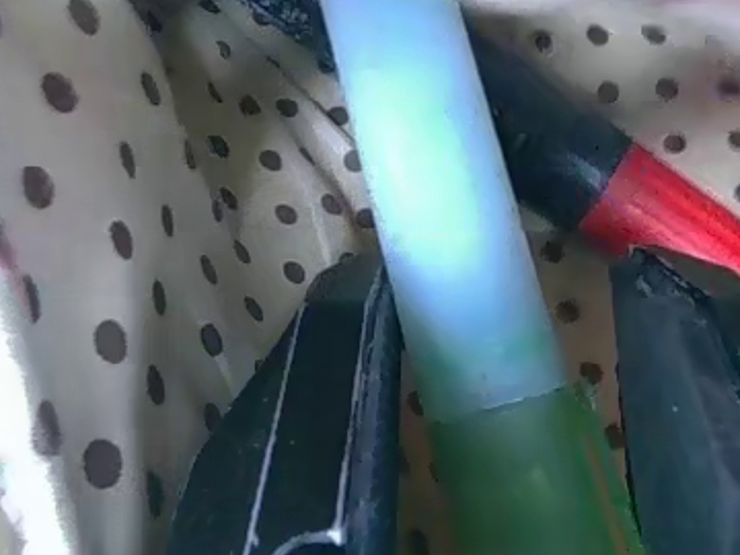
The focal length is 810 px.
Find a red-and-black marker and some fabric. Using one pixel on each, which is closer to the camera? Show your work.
Red-and-black marker: pixel (578, 169), depth ≈ 11.0 cm
Fabric: pixel (77, 183), depth ≈ 7.3 cm
Compare the depths: 7.3 < 11.0
Closer: fabric
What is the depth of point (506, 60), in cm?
11.1
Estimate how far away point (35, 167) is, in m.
0.068
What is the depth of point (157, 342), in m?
0.079
